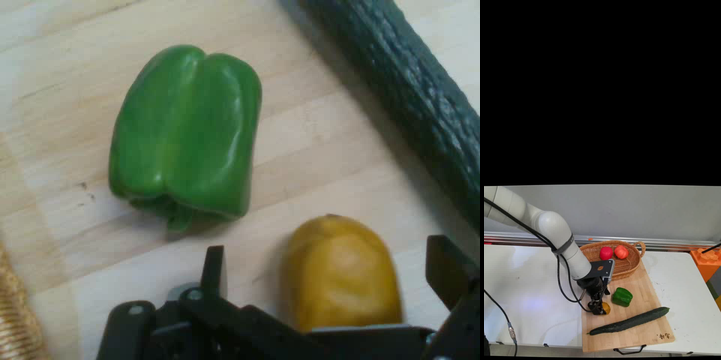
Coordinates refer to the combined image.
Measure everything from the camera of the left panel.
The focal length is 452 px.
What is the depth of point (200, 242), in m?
0.246
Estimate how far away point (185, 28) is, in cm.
26.6
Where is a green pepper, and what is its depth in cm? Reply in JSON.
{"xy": [186, 134], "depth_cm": 19.6}
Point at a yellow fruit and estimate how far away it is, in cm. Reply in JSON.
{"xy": [342, 273], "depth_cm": 18.5}
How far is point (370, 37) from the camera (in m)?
0.227
